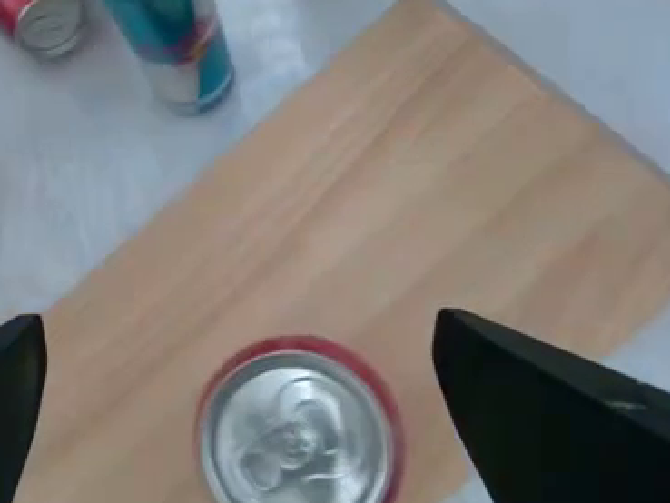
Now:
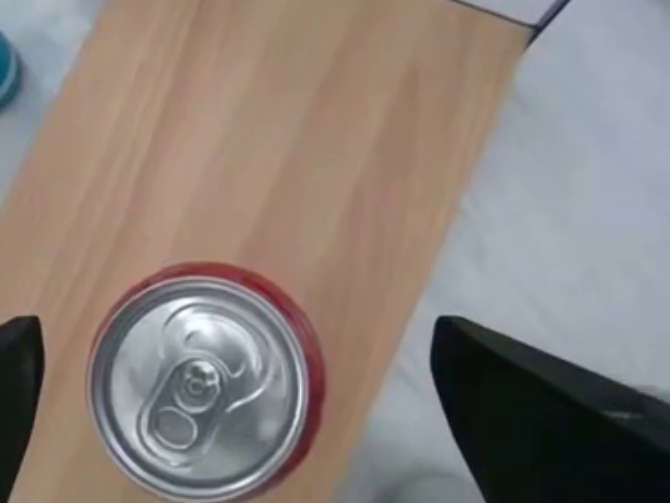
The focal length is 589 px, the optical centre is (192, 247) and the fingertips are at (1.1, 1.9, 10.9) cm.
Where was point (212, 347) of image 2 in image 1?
[316, 421]
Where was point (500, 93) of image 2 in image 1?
out of view
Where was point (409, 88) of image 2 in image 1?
[582, 248]
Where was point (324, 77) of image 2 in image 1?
[503, 205]
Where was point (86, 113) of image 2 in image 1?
[273, 154]
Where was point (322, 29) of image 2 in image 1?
[520, 161]
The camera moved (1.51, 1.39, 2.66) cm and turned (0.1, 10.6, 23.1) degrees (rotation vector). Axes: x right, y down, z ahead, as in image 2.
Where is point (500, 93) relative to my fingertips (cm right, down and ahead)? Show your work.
Same point in image 1: out of view, so can't triangulate
Depth ≈ 27.0 cm
Right of the camera ≈ 14.3 cm
Down from the camera ≈ -7.1 cm
From the fingertips = (right, down, depth) − fingertips = (14.3, -7.1, 27.0) − (1.1, 1.9, 10.9) = (13.2, -9.0, 16.1) cm
If I closed now, would that point be between the fingertips? no
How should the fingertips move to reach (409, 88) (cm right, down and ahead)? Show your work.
Same point in image 1: (582, 248)
Lens distortion: small
Corrected for the turn = (582, 248) rotated by (-0.1, -10.6, -23.1) degrees = (417, 130)
Disparity in y = 130 − 88 = 42 px
Pixels from centre = 130 − 247 = -117 px
Depth = (focal length × move down − pixels from centre × move ahead) ÷ disparity = (589 × 1.39 − (-117) × 2.66) ÷ 42 = (818.71 − (-311.22)) ÷ 42 = 1129.93 ÷ 42 = 26.9 cm
Right of the camera = (x − centre x) × depth ÷ focal length = (409 − 192) × 26.9 ÷ 589 = 9.9 cm
Down from the camera = (y − centre y) × depth ÷ focal length = (88 − 247) × 26.9 ÷ 589 = -7.3 cm
From the fingertips = (right, down, depth) − fingertips = (9.9, -7.3, 26.9) − (1.1, 1.9, 10.9) = (8.8, -9.2, 16.0) cm
If I closed now, would that point be between the fingertips? no
